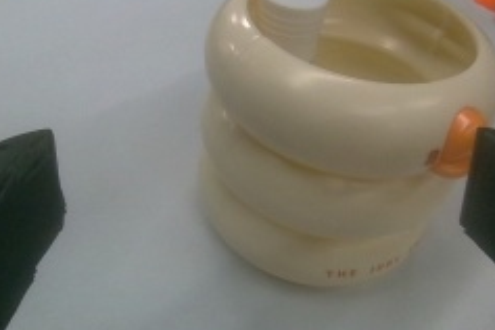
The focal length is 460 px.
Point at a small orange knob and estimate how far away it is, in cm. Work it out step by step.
Pixel: (456, 155)
Endpoints: (446, 176), (476, 111)
Size in pixels = √((476 − 446)² + (176 − 111)²) = 72 px
Actual size ≈ 2.0 cm
Depth = focal length × actual size / size in pixels = 460 × 2.0 / 72 = 12.8 cm
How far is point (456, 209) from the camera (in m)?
0.222
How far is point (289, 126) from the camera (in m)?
0.135
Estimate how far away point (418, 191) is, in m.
0.147
